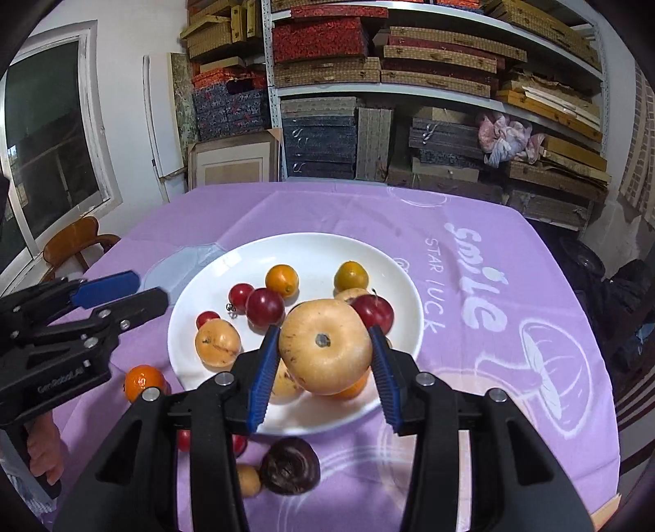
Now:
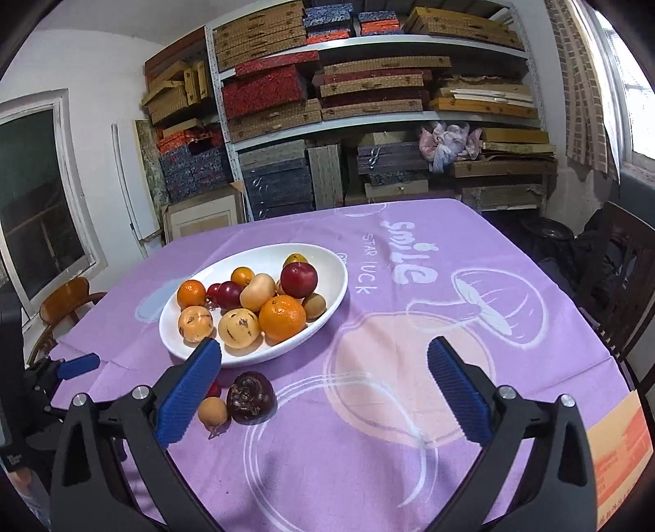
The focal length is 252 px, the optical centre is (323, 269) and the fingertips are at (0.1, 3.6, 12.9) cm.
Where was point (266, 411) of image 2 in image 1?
[309, 488]
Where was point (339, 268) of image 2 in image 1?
[412, 299]
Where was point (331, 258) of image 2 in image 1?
[402, 276]
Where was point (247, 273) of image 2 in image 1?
[288, 276]
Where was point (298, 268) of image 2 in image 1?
[374, 307]
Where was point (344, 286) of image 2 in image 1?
[419, 330]
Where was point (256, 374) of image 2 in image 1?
[300, 443]
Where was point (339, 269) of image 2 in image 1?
[412, 299]
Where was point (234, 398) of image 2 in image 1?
[272, 474]
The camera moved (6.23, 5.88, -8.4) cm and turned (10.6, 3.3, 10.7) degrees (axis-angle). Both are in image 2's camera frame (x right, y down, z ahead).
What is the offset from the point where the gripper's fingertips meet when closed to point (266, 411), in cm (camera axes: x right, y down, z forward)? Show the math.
Same point in image 1: (309, 488)
Lens distortion: too large to triangulate
Depth by eye ≈ 18.2 cm
Right of the camera ≈ -4.7 cm
Down from the camera ≈ 11.8 cm
Offset = (right, down, depth) - fingertips = (-4.7, 11.8, 18.2) - (0.1, 3.6, 12.9) = (-4.8, 8.2, 5.3) cm
Is that point where the fingertips would close? no
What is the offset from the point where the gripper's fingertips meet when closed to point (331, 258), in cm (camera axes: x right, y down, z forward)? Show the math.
Same point in image 1: (402, 276)
Lens distortion: small
With the camera's turn undone = (402, 276) rotated by (-10.6, -3.3, -10.7) degrees = (392, 309)
Shift in x = 392 - 331 = 61 px
Pixels from centre = 392 - 323 = 69 px
Depth = (focal length · move right - pixels from centre · move ahead) / shift = (252 · 6.23 - 69 · (-8.4)) / 61 = (1569.96 - (-579.6)) / 61 = 2149.56 / 61 = 35.2 cm
Right of the camera = (x - centre x) · depth / focal length = (331 - 323) · 35.2 / 252 = 1.1 cm
Down from the camera = (y - centre y) · depth / focal length = (258 - 269) · 35.2 / 252 = -1.5 cm
Offset = (right, down, depth) - fingertips = (1.1, -1.5, 35.2) - (0.1, 3.6, 12.9) = (1.0, -5.1, 22.3) cm
Is that point where the fingertips would close? no
